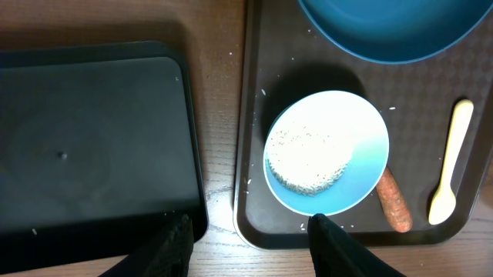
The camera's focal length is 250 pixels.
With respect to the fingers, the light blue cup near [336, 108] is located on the right.
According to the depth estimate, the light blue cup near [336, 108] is 10 inches from the camera.
